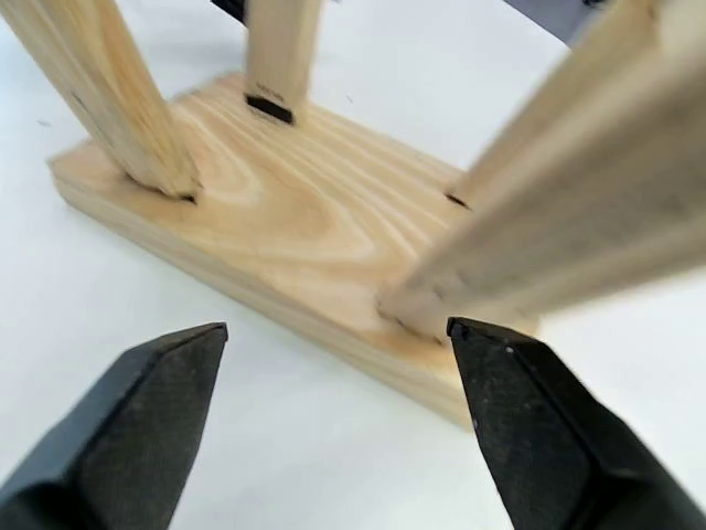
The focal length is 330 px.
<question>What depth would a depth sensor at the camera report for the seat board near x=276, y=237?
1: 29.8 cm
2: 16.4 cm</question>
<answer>2</answer>
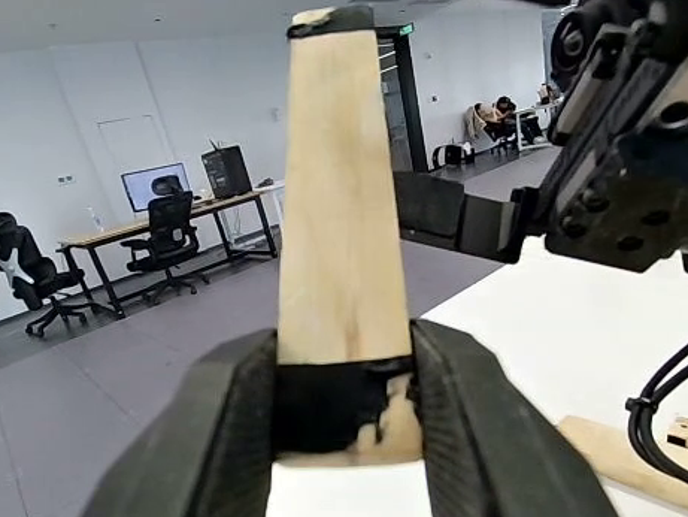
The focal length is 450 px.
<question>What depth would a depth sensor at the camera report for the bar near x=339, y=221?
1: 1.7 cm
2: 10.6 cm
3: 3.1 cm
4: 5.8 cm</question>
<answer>2</answer>
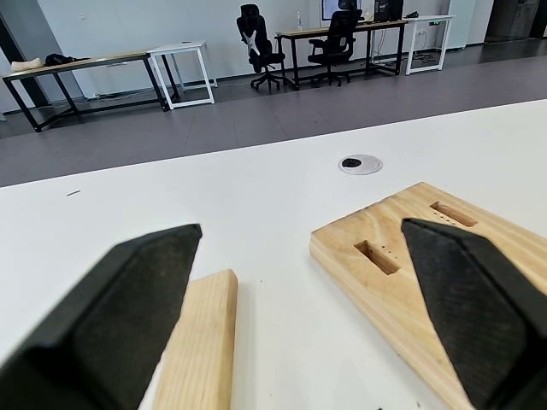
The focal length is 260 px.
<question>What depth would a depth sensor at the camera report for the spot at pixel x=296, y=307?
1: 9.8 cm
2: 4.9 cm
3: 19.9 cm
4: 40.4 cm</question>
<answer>3</answer>
